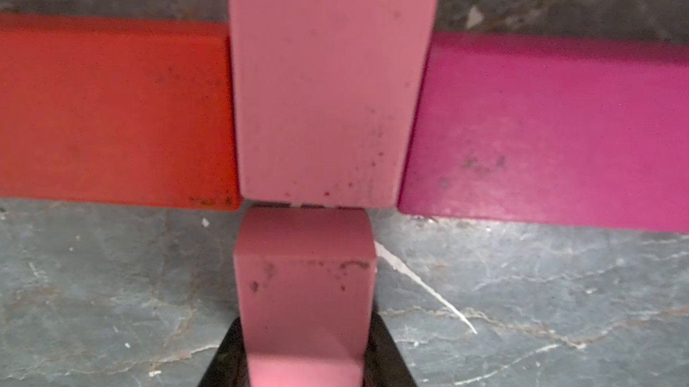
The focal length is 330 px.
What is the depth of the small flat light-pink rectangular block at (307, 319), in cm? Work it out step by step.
Physical size ≈ 2.8 cm
Opposite edges: (241, 318), (369, 321)
Size in the image = sqrt((369 - 241)^2 + (321 - 318)^2) = 128 px
Depth = focal length * physical size / size in the image = 330 * 2.8 / 128 = 7.2 cm
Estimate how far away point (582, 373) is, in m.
0.101
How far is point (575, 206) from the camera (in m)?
0.058
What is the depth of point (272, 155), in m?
0.056
